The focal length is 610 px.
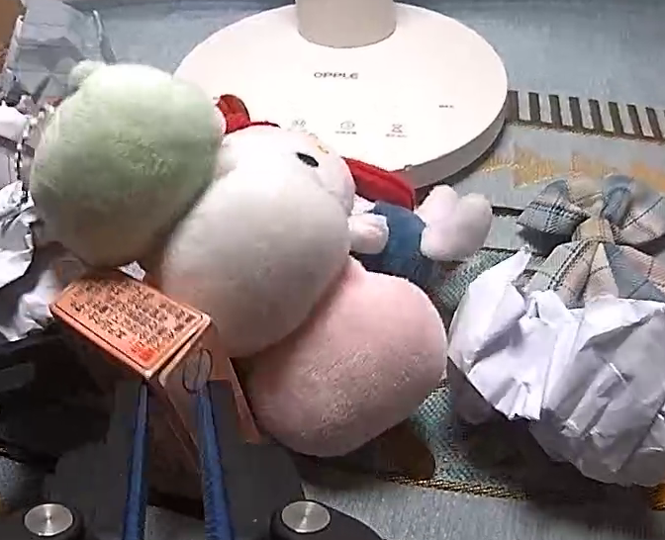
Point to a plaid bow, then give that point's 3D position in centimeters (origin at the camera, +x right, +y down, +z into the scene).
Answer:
[604, 225], at (9.3, -1.3, 19.1)

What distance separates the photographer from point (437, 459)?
16.1 centimetres

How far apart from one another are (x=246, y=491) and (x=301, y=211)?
0.202ft

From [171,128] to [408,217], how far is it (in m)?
0.078

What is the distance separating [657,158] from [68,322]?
24.3 centimetres

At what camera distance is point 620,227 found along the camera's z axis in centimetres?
19.8

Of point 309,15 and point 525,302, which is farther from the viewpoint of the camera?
point 309,15

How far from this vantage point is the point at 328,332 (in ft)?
0.425

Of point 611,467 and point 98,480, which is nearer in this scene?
point 98,480

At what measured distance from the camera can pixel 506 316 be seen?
0.138m

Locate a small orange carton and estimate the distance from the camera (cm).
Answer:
[148, 334], 12.1 cm

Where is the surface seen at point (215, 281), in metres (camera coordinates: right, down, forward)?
(-0.024, 0.002, 0.125)

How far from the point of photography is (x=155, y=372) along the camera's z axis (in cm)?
11.4

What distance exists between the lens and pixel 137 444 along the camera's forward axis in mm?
94

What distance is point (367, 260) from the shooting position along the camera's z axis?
6.54 inches

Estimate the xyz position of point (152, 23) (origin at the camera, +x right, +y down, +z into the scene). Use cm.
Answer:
(-10.7, -15.5, 34.8)

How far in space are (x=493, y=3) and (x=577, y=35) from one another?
2.05 inches

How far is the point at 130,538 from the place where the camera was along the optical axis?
0.244ft

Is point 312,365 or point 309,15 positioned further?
point 309,15
